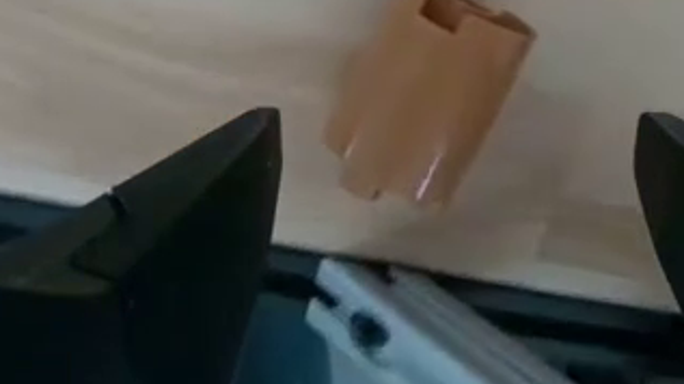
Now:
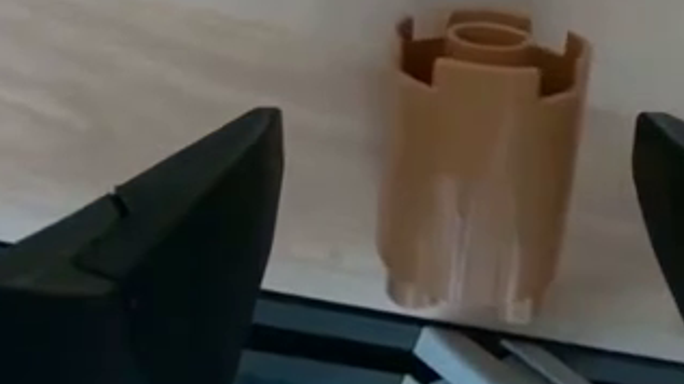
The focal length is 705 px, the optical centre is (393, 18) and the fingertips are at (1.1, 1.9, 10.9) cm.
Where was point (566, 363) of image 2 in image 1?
[449, 290]
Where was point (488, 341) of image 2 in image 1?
[380, 269]
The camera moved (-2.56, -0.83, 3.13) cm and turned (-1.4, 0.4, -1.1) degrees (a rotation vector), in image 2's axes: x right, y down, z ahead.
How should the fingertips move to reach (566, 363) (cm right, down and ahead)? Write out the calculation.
In image 1: (449, 290)
Lens distortion: small
Without the rotation = (449, 290) rotated by (1.4, -0.4, 1.1) degrees = (439, 271)
Disparity in x = 439 - 566 = -127 px
Pixels from centre = 439 - 393 = 46 px
Depth = (focal length * move right - pixels from centre * move ahead) / disparity = (705 * (-2.56) - 46 * 3.13) / (-127) = (-1804.8 - 143.98) / (-127) = -1948.78 / (-127) = 15.3 cm
Right of the camera = (x - centre x) * depth / focal length = (566 - 393) * 15.3 / 705 = 3.8 cm
Down from the camera = (y - centre y) * depth / focal length = (363 - 18) * 15.3 / 705 = 7.5 cm
Offset = (right, down, depth) - fingertips = (3.8, 7.5, 15.3) - (1.1, 1.9, 10.9) = (2.7, 5.6, 4.4) cm
Between the fingers? no
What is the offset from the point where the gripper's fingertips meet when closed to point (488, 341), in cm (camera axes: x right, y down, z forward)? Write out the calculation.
In image 1: (380, 269)
Lens distortion: small
Without the rotation = (380, 269) rotated by (1.4, -0.4, 1.1) degrees = (371, 249)
Disparity in x = 371 - 488 = -117 px
Pixels from centre = 371 - 393 = -22 px
Depth = (focal length * move right - pixels from centre * move ahead) / disparity = (705 * (-2.56) - (-22) * 3.13) / (-117) = (-1804.8 - (-68.86)) / (-117) = -1735.94 / (-117) = 14.8 cm
Right of the camera = (x - centre x) * depth / focal length = (488 - 393) * 14.8 / 705 = 2.0 cm
Down from the camera = (y - centre y) * depth / focal length = (341 - 18) * 14.8 / 705 = 6.8 cm
Offset = (right, down, depth) - fingertips = (2.0, 6.8, 14.8) - (1.1, 1.9, 10.9) = (0.9, 4.9, 3.9) cm
Between the fingers? no
